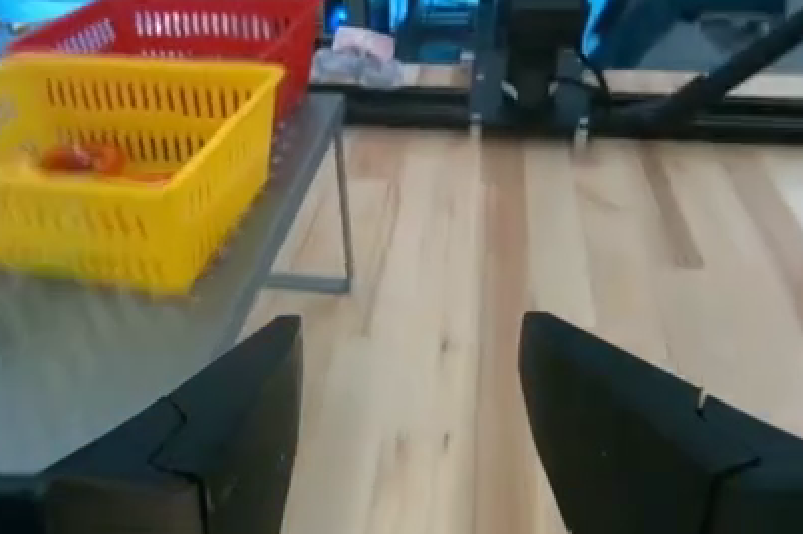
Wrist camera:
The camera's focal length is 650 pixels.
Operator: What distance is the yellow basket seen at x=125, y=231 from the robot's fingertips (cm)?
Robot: 15.8 centimeters
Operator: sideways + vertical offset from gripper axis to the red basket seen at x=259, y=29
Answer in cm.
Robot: left by 7.4 centimeters; up by 3.5 centimeters
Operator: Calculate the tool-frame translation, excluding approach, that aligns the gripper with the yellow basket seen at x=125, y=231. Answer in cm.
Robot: left by 9.5 centimeters; down by 2.6 centimeters
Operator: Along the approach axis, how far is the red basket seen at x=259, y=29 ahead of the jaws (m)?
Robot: 0.327 meters
